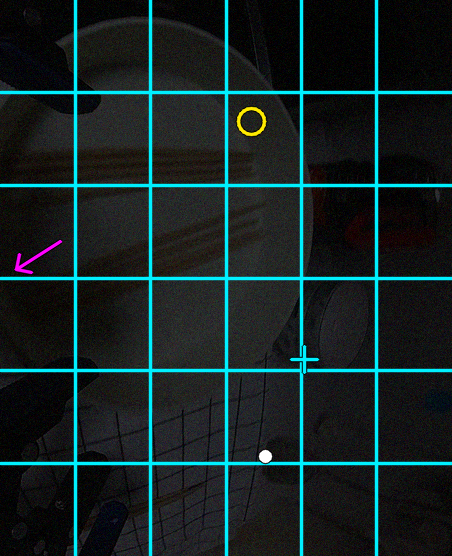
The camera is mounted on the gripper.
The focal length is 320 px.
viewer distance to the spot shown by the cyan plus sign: 357 millimeters
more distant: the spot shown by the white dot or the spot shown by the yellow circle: the spot shown by the white dot
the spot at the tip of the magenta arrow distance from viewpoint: 179 millimeters
